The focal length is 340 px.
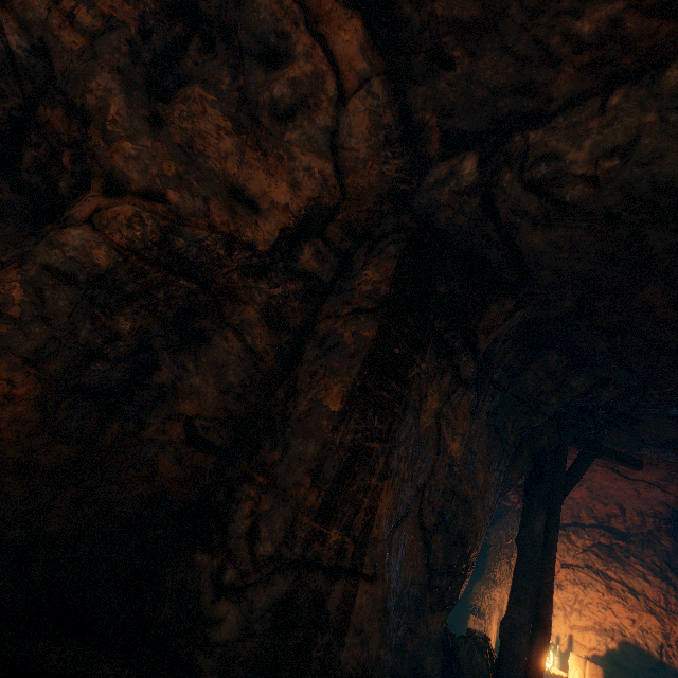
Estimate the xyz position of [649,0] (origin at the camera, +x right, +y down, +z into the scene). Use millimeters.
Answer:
(2363, -2572, 2576)

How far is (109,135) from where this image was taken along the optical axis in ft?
9.12

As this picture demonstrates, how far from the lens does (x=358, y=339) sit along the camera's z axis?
3.38 metres

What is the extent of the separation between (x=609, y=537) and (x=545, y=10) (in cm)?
1079

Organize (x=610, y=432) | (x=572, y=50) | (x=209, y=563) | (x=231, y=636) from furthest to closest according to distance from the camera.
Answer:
(x=610, y=432) → (x=572, y=50) → (x=209, y=563) → (x=231, y=636)

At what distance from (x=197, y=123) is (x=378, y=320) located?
268 centimetres

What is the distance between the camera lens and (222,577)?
244 centimetres

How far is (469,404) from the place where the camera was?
14.8 feet

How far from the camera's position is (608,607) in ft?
25.6

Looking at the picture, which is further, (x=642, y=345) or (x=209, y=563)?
(x=642, y=345)

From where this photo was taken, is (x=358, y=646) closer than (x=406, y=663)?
Yes

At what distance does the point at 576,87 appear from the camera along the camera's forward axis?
3.13 m

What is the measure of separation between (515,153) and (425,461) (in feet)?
11.3

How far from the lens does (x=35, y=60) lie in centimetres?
296

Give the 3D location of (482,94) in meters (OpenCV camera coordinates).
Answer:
(1.47, -2.49, 3.46)

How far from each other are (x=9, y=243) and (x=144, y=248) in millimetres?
1197

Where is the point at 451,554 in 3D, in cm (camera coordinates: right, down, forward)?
(151, 288, 454)

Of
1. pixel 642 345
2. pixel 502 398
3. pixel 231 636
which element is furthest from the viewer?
pixel 502 398

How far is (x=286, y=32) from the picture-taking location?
10.6 feet

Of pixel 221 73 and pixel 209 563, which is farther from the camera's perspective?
pixel 221 73

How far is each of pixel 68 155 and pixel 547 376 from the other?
6.46 m

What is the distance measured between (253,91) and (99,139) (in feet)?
4.92

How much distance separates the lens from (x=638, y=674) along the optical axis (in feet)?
23.2
